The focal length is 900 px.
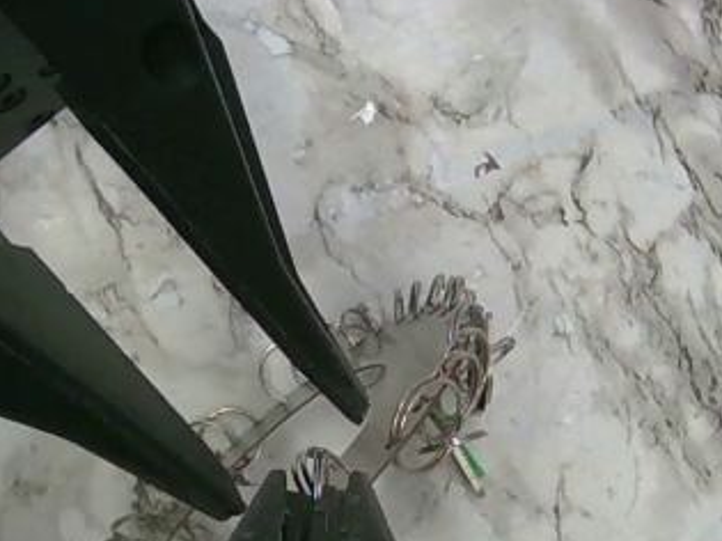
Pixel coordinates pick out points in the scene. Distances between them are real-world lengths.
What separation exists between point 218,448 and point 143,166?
0.658 feet

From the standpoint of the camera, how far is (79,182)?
12.57 inches

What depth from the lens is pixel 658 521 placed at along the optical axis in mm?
300

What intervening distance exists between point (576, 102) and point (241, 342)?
0.473 feet

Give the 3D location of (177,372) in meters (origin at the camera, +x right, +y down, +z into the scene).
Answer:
(-0.063, 0.035, 0.309)

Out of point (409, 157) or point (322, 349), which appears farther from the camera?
point (409, 157)

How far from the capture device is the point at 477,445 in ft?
1.00

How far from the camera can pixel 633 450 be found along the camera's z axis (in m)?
0.30

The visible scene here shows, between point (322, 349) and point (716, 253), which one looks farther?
point (716, 253)

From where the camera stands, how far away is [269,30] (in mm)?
327

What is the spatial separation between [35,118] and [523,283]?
191mm

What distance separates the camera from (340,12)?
32.8 cm

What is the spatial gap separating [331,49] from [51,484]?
0.18 meters

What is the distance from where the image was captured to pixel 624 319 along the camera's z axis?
1.021 ft

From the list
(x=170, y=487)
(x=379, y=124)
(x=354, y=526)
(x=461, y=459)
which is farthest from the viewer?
(x=379, y=124)

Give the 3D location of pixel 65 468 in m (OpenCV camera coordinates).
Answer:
(-0.102, 0.068, 0.303)

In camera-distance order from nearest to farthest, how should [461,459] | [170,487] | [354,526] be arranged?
[354,526] → [170,487] → [461,459]

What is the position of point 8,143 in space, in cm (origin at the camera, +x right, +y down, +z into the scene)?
(-6.3, -2.2, 16.3)

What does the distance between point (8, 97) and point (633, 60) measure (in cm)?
23.8

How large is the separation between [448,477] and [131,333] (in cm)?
12.0

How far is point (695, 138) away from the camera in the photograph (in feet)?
1.05

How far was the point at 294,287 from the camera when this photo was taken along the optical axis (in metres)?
0.14
